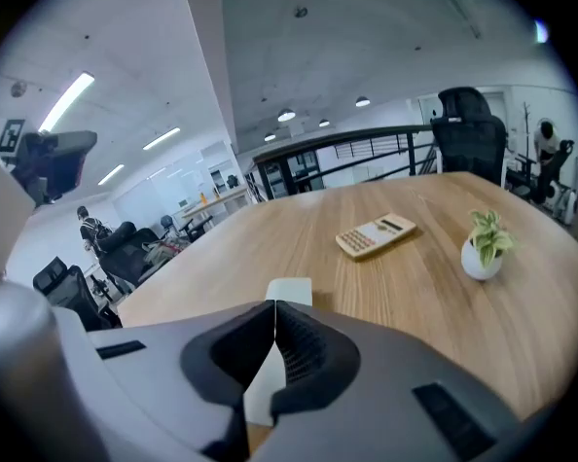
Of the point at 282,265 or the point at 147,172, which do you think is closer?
the point at 282,265

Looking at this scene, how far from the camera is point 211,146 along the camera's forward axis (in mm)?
4203

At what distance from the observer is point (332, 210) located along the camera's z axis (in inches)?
17.34

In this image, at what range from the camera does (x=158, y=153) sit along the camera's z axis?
11.033ft

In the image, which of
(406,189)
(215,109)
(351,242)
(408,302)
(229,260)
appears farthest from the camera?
(215,109)

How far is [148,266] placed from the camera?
2.301 feet

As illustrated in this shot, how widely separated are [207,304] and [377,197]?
0.528m

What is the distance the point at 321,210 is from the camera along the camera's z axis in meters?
0.467

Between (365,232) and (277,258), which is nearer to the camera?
(365,232)

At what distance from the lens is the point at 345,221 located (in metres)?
0.362

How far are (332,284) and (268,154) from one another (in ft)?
2.780

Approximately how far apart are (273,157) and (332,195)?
0.495 metres

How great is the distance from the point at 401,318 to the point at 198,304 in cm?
32.4

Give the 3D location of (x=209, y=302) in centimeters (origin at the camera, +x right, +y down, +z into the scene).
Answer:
(-14.7, 13.6, 23.7)

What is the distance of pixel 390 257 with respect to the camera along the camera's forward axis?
0.704 ft

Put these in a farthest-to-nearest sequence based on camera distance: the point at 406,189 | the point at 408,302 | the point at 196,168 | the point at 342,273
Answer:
the point at 196,168
the point at 406,189
the point at 342,273
the point at 408,302

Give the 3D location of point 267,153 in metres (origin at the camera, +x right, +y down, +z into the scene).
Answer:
(-0.130, -0.478, 0.827)

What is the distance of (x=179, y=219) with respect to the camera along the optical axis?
3.928m

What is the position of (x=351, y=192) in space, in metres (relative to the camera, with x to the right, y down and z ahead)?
(0.244, -0.150, 0.539)

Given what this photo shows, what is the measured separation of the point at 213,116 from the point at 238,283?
5353mm

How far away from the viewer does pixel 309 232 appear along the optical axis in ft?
1.196

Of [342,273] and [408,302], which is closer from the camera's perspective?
[408,302]

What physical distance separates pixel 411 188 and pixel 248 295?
58.0 centimetres
